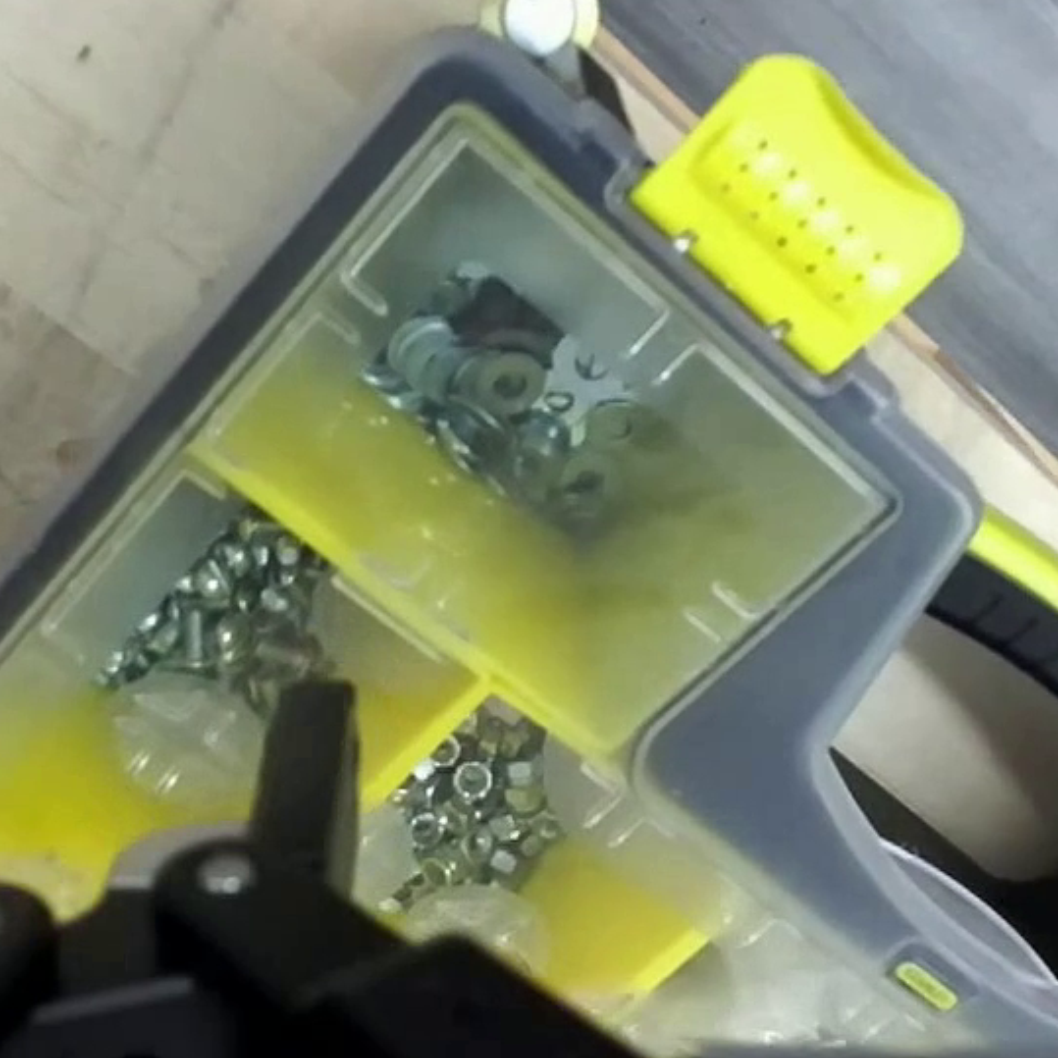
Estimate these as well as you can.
Prompt: Where along the depth axis is the yellow latch at (x=803, y=211), counting from the camera (centimetres)? Reply in plain English.
Response: The depth of the yellow latch at (x=803, y=211) is 23.9 centimeters.

Prompt: Is the yellow latch at (x=803, y=211)'s width under 6.9 centimeters?
Response: yes

